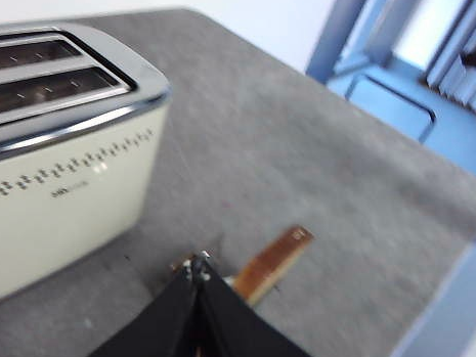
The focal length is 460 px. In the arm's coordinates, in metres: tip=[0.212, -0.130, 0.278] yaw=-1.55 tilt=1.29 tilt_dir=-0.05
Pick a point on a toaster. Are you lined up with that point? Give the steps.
Toaster: at (12, 137)
Where the gripper would land if lowered vertically: below the image
Gap right in the image ≈ -0.102 m
Gap up in the image ≈ 0.170 m
Image right, in the arm's axes = (cos(yaw), sin(yaw)) = (cos(-1.55), sin(-1.55)) = (0.021, -1.000)
Image up, in the arm's axes = (-sin(yaw), cos(yaw)) = (1.000, 0.021)
Move = gap right · image right + gap up · image up = -0.102 · (0.021, -1.000) + 0.170 · (1.000, 0.021) = (0.168, 0.106) m
Target = tip + move = (0.212, -0.130) + (0.168, 0.106) = (0.380, -0.024) m
Distance to move = √(0.168² + 0.106²) = 0.199 m
Lined up (within 0.02 m)? 0.199 ≥ 0.02, so no
